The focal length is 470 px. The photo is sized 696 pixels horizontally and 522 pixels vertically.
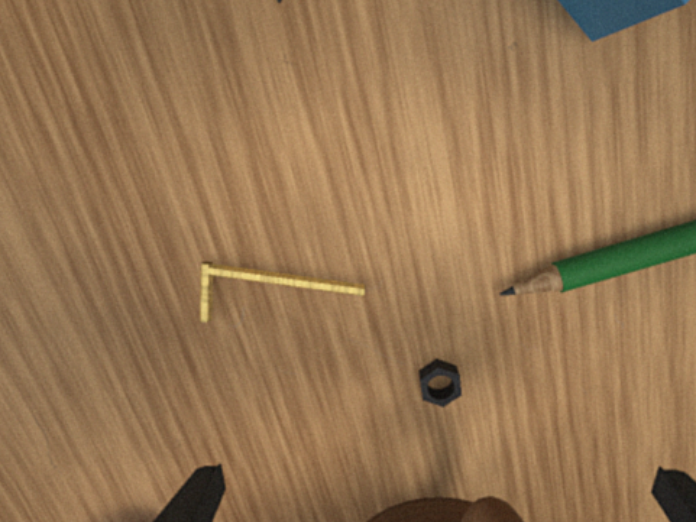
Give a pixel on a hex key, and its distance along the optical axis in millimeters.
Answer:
(265, 278), 145 millimeters

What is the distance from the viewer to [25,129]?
0.465ft

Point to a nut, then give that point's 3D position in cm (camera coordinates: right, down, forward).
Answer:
(444, 392), at (3.2, 4.4, 15.2)

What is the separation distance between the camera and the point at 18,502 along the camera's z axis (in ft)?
0.591

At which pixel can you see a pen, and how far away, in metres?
(685, 239), 0.127 metres

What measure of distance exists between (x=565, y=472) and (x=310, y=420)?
0.094 meters

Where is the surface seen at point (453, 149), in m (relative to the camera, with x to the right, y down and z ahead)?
(0.030, -0.031, 0.134)

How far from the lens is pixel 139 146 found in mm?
141

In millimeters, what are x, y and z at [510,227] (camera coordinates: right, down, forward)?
(49, -10, 139)

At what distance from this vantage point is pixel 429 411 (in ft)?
0.517

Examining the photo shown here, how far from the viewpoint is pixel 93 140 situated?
141 millimetres

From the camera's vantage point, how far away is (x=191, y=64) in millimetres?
134

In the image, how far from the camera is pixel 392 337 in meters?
0.151

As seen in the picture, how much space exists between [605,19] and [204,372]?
0.151m

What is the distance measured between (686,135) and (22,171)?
0.189 m

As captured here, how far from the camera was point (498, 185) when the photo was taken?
13.6 centimetres
